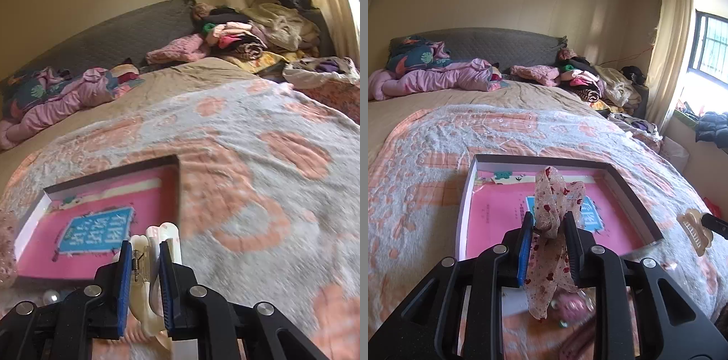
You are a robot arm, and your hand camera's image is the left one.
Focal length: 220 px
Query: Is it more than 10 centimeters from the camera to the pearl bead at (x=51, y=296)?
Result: yes
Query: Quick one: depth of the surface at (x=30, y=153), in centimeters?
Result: 90.9 centimeters
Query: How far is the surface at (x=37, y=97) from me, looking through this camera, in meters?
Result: 1.168 meters
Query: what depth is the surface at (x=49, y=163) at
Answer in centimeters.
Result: 63.1 centimeters
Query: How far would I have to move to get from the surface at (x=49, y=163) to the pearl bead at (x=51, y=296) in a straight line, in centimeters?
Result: 55.4 centimeters
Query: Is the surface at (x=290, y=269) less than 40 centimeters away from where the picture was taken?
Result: yes
